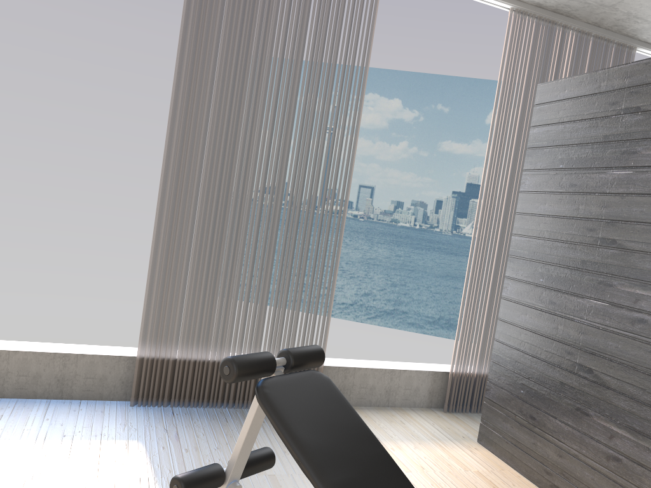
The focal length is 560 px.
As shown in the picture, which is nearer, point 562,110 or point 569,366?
point 569,366

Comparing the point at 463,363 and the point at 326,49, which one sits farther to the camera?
the point at 463,363

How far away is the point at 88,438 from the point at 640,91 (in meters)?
3.05

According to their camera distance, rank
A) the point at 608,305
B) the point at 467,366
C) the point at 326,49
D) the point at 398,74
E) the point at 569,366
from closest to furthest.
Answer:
the point at 608,305 < the point at 569,366 < the point at 326,49 < the point at 467,366 < the point at 398,74

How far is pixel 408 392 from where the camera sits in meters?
3.81

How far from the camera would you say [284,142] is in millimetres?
3283

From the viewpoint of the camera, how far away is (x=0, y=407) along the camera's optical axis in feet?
9.42

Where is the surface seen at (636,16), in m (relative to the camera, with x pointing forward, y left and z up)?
(3.63, -2.00, 1.46)

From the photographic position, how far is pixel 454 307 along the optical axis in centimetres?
3201

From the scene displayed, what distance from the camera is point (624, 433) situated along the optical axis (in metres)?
2.45

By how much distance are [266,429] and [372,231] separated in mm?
29793

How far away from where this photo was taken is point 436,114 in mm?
31857

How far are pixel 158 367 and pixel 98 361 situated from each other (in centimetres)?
33

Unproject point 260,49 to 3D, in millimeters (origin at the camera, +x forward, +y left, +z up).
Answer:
(3168, 366, 1091)

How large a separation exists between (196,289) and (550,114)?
7.25 ft

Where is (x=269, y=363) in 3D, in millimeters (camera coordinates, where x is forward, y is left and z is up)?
(1815, 179, -386)

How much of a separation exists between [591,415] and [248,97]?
2.39 m

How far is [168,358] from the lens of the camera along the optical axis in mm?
3208

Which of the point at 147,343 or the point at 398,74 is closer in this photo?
the point at 147,343

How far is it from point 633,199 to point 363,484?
183 cm

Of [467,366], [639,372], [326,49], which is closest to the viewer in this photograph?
[639,372]

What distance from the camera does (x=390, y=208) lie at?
32471 millimetres

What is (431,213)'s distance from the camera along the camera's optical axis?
32.0m
